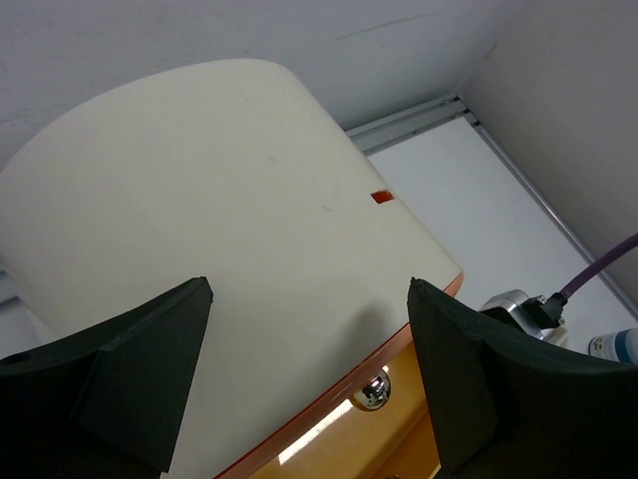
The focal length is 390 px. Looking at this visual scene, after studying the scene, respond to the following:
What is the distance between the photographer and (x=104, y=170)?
16.9 centimetres

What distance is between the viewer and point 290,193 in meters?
0.18

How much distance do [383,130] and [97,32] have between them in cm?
41.5

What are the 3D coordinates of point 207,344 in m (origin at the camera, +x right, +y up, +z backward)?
(-0.043, -0.039, -0.145)

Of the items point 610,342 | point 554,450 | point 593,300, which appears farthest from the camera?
point 593,300

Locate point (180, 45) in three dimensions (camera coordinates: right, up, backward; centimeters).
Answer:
(-11.3, 15.5, -30.9)

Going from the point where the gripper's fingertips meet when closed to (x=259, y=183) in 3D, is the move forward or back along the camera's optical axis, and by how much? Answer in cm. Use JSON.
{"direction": "forward", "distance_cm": 2.9}

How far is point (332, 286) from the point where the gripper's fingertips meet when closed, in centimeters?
1.7

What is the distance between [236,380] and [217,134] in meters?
0.11

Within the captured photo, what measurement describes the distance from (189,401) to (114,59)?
0.26m

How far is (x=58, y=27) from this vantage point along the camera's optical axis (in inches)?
9.67

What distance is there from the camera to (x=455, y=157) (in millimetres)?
605

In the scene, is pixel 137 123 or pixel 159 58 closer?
pixel 137 123

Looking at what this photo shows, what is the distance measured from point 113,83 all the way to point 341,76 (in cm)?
26.4

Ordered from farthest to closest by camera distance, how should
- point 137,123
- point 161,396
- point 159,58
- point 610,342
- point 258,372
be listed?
point 610,342 → point 159,58 → point 137,123 → point 258,372 → point 161,396

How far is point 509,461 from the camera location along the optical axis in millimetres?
73

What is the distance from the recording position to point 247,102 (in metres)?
0.20

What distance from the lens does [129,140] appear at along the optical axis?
0.17m

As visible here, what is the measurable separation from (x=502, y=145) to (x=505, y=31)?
7.51 inches

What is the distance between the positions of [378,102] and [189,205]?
0.47m

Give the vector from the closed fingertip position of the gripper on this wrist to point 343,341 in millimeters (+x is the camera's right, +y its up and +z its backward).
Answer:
(15, -21, -3)

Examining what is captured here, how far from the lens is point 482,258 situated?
530mm

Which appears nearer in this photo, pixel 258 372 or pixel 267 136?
pixel 258 372

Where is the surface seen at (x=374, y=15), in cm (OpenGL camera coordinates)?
(5.5, 24.0, -41.5)

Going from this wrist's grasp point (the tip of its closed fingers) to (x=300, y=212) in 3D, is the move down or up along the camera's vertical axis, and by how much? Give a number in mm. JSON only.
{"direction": "up", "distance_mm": 31}

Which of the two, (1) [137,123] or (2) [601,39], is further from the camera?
(2) [601,39]

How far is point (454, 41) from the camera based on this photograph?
56.1 centimetres
